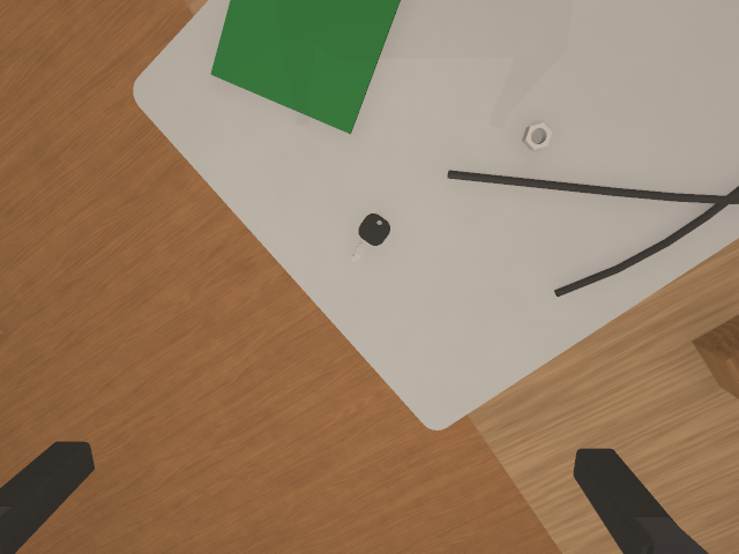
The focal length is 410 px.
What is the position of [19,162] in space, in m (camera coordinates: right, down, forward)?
(-1.061, -0.348, 1.229)

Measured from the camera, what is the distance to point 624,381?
1.113 feet

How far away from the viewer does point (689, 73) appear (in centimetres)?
27.5

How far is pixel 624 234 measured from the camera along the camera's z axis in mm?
306

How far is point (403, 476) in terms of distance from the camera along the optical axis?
1468 mm

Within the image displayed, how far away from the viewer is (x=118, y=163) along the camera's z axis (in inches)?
47.83

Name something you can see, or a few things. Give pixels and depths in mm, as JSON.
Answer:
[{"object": "nut", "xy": [544, 140], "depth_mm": 284}, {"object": "key", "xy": [371, 233], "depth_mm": 312}, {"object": "tile", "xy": [305, 53], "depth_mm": 279}]

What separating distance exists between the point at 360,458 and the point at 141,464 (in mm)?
822

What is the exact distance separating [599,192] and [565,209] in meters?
0.025

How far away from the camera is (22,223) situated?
4.203 feet

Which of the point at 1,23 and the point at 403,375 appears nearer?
the point at 403,375

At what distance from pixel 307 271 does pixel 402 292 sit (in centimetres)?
7.8

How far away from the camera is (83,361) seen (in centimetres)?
140.6

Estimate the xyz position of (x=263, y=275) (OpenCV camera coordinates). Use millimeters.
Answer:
(-335, -5, 1287)

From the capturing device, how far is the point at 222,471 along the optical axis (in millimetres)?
1503

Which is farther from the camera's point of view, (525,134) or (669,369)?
(669,369)

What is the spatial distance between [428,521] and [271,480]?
604 millimetres

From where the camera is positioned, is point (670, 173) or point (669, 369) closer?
point (670, 173)
